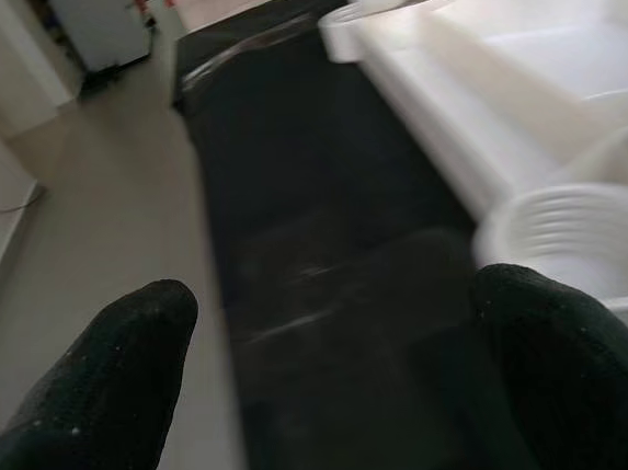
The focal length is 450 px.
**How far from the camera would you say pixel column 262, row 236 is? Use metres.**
The depth is 0.270 metres.

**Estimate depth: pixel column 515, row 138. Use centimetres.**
Around 25.9 centimetres.

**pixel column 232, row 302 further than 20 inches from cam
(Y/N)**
N.

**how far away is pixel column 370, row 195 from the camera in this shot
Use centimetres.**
Close to 26.8 centimetres.

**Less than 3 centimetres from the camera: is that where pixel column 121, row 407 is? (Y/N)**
N.

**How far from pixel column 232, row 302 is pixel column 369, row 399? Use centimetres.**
Looks like 9.3 centimetres.

